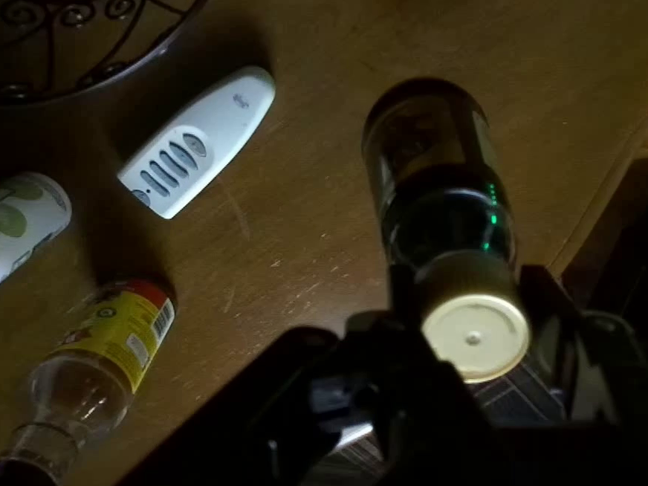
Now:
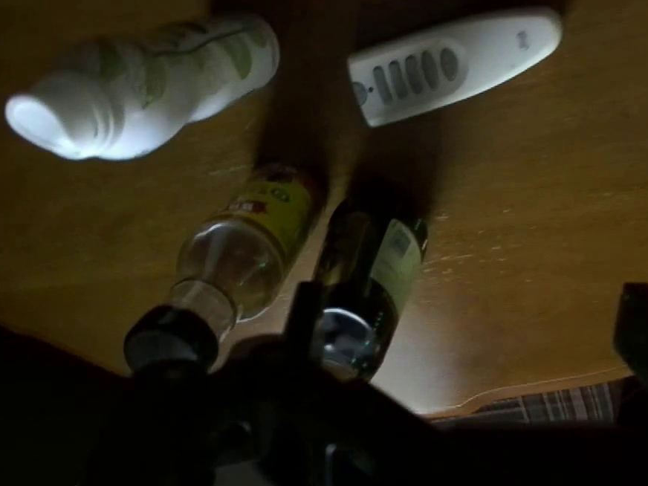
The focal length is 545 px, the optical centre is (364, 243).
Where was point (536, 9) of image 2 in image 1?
[239, 72]
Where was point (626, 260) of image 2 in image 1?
hidden
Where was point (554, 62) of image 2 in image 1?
[286, 102]
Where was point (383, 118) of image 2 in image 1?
[172, 208]
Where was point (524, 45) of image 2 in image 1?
[244, 104]
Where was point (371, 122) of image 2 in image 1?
[165, 216]
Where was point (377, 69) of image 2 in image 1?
[142, 173]
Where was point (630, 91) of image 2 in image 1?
[360, 97]
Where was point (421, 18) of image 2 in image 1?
[161, 114]
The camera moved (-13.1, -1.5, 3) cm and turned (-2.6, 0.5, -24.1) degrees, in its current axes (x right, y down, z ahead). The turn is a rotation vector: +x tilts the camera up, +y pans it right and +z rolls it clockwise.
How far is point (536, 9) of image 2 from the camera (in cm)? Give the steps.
In image 1: (239, 72)
Lens distortion: small
Without the rotation = (239, 72) rotated by (2.6, -0.5, 24.1) degrees = (319, 7)
Parallax in x = 319 − 536 = -217 px
Pixels from centre = 319 − 364 = -45 px
Depth = (focal length × move right − pixels from centre × move ahead) / parallax = (545 × (-13.1) − (-45) × 3) / (-217) = (-7139.5 − (-135)) / (-217) = -7004.5 / (-217) = 32.3 cm
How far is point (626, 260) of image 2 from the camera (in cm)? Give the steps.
In image 1: hidden, so can't triangulate
Estimated depth ≈ 40.3 cm
